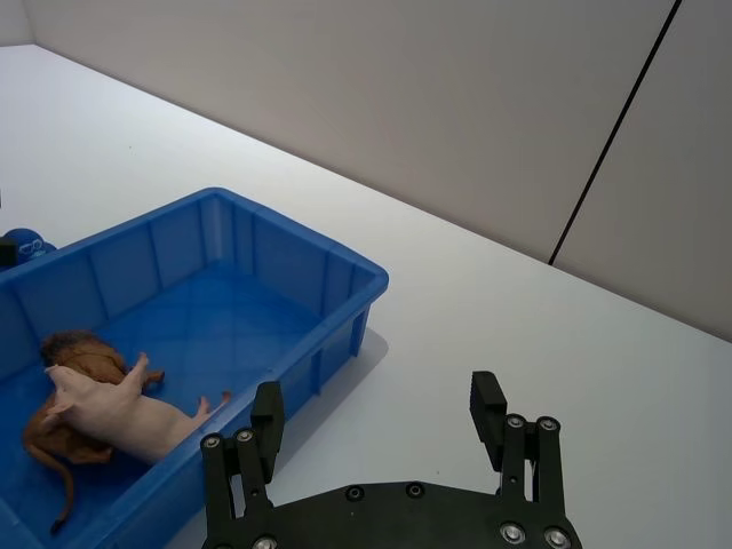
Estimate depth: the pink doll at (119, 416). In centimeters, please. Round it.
23 centimeters
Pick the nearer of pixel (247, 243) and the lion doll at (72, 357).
The lion doll at (72, 357)
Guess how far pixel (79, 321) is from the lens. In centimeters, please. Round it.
31 centimeters
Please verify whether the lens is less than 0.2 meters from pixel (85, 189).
Nope
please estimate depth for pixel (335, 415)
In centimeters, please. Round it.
30 centimeters
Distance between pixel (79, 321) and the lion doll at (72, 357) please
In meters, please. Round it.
0.05 meters
